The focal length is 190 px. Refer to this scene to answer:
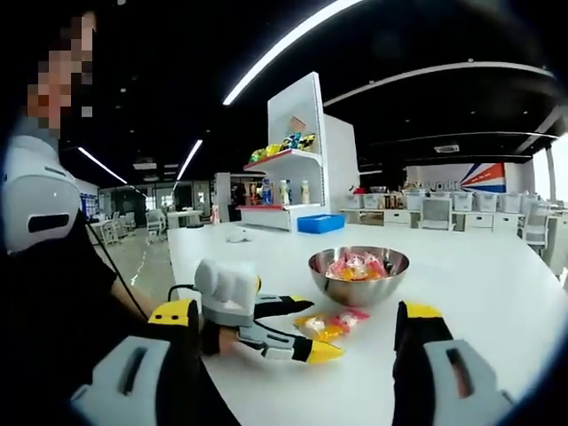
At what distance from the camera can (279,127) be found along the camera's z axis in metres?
1.711

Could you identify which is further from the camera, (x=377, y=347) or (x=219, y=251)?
(x=219, y=251)

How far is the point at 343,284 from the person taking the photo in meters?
0.262

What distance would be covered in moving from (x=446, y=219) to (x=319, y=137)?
1802mm

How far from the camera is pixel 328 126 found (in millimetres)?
3148

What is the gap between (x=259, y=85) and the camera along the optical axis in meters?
2.533

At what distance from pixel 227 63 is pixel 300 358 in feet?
9.406

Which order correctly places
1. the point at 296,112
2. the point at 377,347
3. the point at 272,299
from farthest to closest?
the point at 296,112, the point at 272,299, the point at 377,347

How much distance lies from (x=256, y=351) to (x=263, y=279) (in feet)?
0.913

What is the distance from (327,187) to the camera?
4.597 feet

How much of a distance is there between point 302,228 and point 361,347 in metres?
0.970

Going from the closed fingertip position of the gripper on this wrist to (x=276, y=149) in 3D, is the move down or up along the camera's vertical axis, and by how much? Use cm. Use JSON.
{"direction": "up", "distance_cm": 56.8}

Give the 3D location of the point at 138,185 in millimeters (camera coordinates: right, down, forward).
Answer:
(-6077, -1104, 5502)

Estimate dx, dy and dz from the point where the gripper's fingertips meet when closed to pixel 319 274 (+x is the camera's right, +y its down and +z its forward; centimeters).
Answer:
(3.3, 4.5, 16.8)

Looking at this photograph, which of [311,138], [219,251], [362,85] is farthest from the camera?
[362,85]

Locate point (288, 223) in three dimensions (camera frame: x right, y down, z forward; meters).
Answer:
(-0.022, 0.060, 1.192)

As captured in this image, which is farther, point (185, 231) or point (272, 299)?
point (185, 231)

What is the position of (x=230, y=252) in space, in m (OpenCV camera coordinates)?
(-0.269, 0.168, 0.769)

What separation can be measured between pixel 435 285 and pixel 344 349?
289 mm

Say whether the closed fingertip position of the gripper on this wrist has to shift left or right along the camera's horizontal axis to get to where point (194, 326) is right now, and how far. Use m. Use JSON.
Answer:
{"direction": "left", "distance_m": 0.065}

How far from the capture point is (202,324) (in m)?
0.180

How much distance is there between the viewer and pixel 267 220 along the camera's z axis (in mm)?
1384

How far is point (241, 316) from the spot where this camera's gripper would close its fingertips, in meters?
0.103

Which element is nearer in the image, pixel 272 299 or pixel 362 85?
pixel 272 299

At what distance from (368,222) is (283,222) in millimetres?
2350

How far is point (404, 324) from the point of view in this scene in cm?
6.6

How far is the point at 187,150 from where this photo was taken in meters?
4.869
